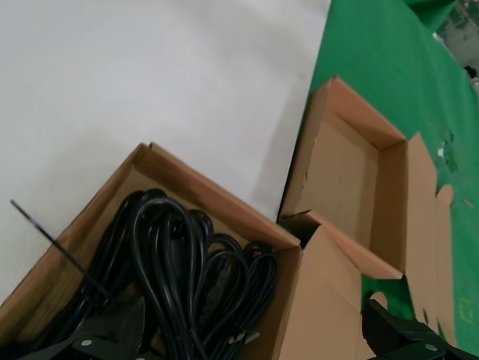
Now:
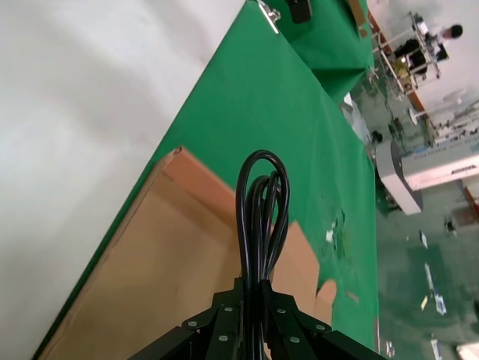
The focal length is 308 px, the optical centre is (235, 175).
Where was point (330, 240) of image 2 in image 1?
[442, 156]
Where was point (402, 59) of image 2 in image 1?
out of view
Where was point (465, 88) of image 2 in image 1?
out of view
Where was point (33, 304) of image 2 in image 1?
[273, 174]
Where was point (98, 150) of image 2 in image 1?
[281, 84]
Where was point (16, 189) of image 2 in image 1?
[250, 109]
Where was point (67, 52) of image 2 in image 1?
[249, 19]
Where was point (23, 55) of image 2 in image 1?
[231, 25]
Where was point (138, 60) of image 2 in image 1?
[286, 19]
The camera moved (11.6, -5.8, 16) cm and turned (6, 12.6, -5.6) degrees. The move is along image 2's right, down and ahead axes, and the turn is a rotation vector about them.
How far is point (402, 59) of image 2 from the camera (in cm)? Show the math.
In image 1: out of view, so can't triangulate
Depth ≈ 521.6 cm
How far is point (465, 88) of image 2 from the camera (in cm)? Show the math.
In image 1: out of view, so can't triangulate
Depth ≈ 521.0 cm
